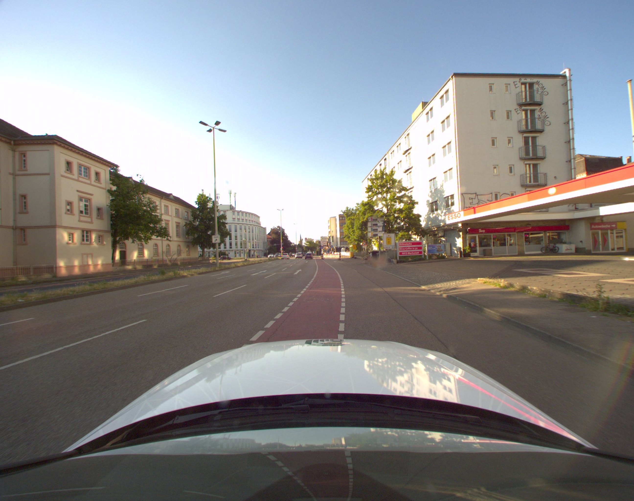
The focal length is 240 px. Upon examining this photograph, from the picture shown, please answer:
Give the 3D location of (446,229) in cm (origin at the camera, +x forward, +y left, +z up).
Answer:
(2611, -1374, 213)

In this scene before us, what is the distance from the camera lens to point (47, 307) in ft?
24.0

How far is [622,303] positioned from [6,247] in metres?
38.5

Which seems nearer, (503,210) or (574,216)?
(503,210)

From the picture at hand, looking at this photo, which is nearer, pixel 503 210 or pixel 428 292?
pixel 428 292

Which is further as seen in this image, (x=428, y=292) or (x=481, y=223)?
(x=481, y=223)

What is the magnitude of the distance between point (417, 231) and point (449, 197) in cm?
493

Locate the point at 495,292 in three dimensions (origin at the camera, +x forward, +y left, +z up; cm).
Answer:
(734, -537, -132)

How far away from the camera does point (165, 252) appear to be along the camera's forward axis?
147ft

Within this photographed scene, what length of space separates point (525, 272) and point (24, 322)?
18130 millimetres

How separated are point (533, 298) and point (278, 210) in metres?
67.5

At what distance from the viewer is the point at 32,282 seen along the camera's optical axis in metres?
18.0

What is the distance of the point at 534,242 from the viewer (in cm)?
2591

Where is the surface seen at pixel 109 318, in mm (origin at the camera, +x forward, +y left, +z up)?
(6001, 5367, -1726)

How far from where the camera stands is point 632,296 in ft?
18.4

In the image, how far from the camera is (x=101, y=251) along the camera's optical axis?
26952mm

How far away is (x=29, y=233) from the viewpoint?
22.3m

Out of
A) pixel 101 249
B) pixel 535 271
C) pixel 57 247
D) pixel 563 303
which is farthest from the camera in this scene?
pixel 101 249

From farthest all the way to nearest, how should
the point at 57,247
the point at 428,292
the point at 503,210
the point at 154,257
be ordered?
the point at 154,257 → the point at 57,247 → the point at 503,210 → the point at 428,292

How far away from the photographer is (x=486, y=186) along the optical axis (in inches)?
941

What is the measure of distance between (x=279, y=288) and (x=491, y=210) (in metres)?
17.2

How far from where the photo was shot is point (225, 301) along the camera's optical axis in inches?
305

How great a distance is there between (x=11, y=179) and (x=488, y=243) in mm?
49395
